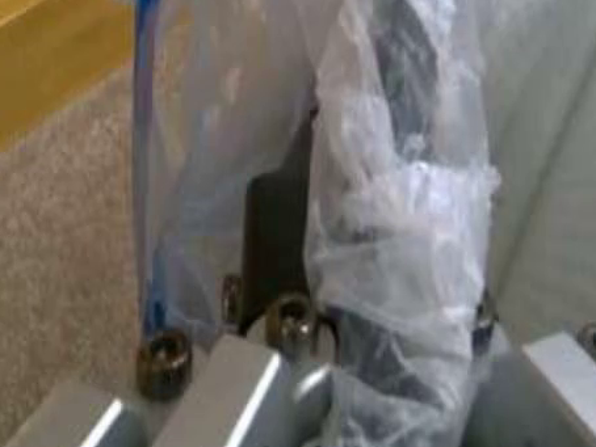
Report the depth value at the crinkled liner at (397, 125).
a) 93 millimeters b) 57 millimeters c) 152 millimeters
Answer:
a) 93 millimeters
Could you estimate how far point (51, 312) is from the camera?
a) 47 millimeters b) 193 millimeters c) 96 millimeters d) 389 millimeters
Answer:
d) 389 millimeters
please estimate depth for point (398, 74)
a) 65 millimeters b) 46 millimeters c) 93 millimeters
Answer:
c) 93 millimeters
